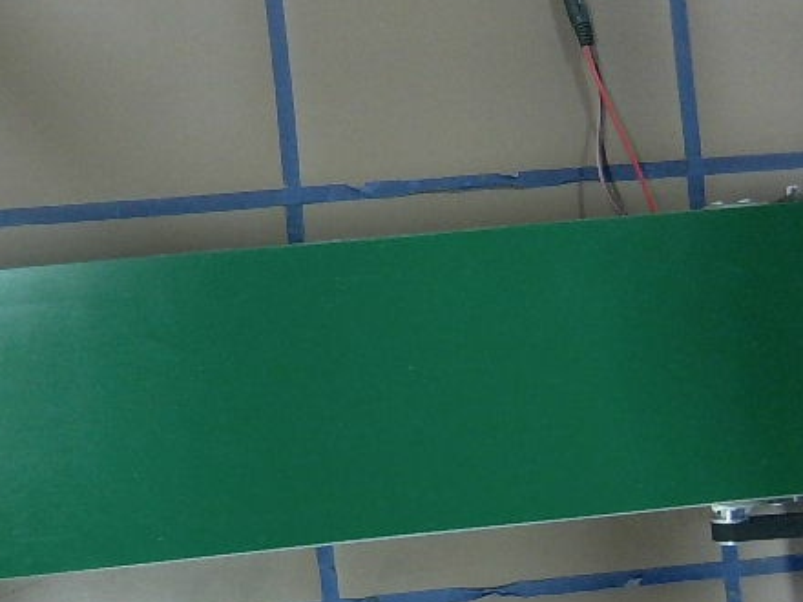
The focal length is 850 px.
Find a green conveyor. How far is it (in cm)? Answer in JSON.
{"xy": [28, 422], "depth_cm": 41.1}
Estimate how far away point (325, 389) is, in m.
0.420
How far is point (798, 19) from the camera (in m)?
0.504
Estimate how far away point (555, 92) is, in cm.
49.6
